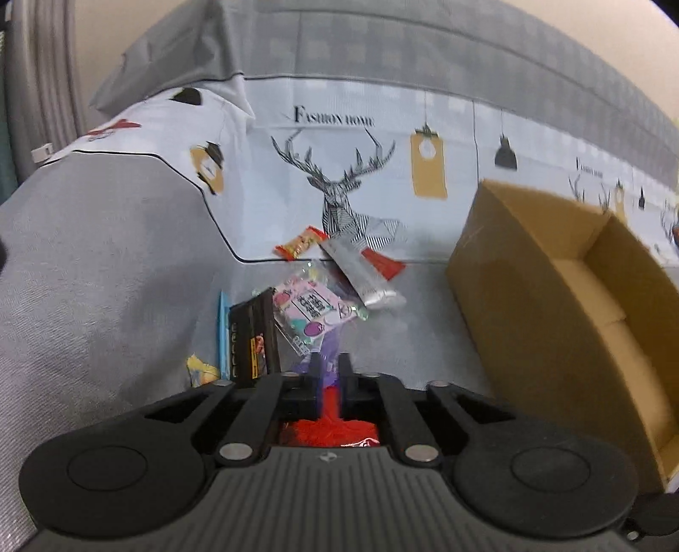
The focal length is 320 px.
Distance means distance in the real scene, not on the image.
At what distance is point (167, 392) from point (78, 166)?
0.631 feet

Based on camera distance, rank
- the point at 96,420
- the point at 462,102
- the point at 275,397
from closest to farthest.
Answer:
the point at 275,397
the point at 96,420
the point at 462,102

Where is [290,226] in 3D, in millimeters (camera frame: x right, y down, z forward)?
(-55, -76, 414)

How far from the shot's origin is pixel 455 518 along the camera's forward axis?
0.130 feet

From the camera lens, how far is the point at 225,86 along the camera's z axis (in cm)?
39.8

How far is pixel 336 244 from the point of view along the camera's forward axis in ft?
1.266

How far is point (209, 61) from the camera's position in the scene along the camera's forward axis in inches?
15.18

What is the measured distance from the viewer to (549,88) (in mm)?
452

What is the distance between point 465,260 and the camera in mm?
343

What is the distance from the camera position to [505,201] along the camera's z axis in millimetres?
322

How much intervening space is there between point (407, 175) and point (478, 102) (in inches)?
8.69

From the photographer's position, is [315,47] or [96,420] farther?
[315,47]

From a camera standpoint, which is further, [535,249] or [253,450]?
[535,249]

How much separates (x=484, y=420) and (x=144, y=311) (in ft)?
0.615

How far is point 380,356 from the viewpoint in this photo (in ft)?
0.949

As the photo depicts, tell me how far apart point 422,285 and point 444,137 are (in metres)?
0.287

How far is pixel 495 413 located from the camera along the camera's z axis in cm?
7.6

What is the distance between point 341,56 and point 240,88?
0.172 m

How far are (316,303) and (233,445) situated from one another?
0.229 m

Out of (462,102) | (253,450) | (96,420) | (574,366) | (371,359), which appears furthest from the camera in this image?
(462,102)

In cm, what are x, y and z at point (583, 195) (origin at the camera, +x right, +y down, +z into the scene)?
(58.4, -20.5, 53.6)

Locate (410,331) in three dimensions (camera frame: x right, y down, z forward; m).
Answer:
(0.081, 0.049, 0.316)

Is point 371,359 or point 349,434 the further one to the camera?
point 371,359
